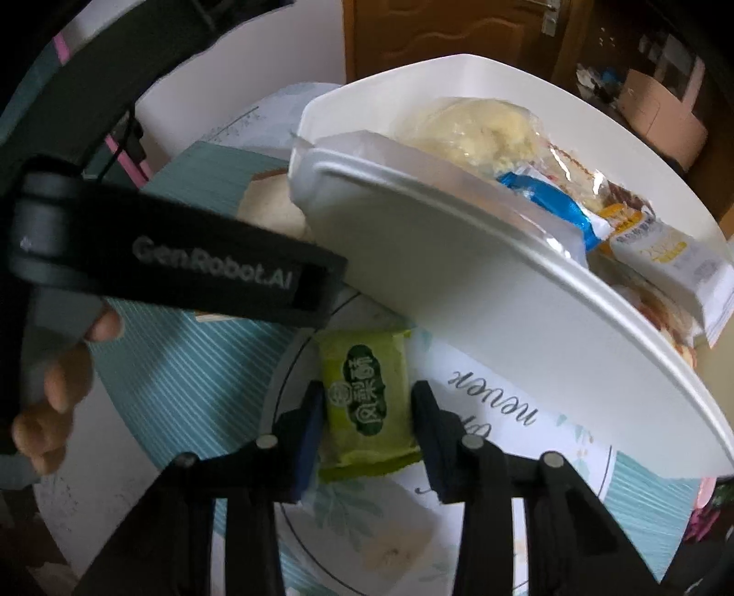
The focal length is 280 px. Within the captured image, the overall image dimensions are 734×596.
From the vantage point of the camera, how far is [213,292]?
4.7cm

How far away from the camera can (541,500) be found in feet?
0.181

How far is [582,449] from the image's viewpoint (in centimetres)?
10.9

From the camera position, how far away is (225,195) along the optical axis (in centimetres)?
19.4

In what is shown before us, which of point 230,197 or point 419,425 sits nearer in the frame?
point 419,425

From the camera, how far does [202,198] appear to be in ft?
0.641

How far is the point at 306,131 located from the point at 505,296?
98 millimetres

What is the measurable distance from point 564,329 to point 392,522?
0.352 feet

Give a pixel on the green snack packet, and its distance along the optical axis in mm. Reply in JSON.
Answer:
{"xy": [365, 404], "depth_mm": 111}

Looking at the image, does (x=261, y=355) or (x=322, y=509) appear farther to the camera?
(x=261, y=355)

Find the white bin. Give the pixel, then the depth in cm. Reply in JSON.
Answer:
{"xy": [459, 284], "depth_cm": 9.3}

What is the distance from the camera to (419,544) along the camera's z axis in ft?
0.314

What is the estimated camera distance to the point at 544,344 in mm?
88

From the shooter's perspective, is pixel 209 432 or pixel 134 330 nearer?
pixel 209 432

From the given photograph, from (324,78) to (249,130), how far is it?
1024 mm

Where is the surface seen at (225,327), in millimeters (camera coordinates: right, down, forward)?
(-80, 6, 144)

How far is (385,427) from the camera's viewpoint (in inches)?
4.25

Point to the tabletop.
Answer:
[96,474]

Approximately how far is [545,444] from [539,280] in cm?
10.0

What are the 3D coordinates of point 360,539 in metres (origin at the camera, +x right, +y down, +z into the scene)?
(-0.003, 0.102, 0.098)
